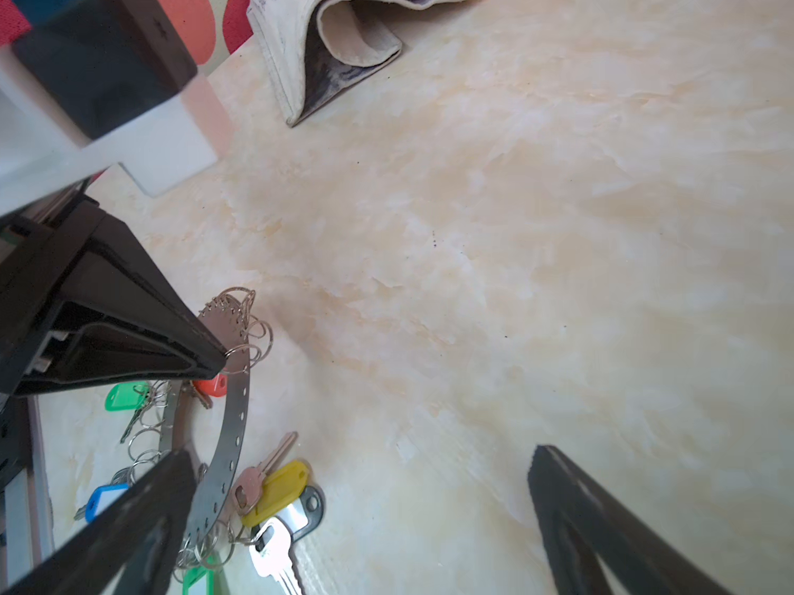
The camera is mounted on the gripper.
Assuming the lens faces north, is the green-tagged key at x=125, y=399 east or west of the yellow-tagged key at x=283, y=486?
west
Turning the picture a quarter turn clockwise, is the green-tagged key at x=125, y=399 then above or below the yellow-tagged key at x=283, y=486?
above
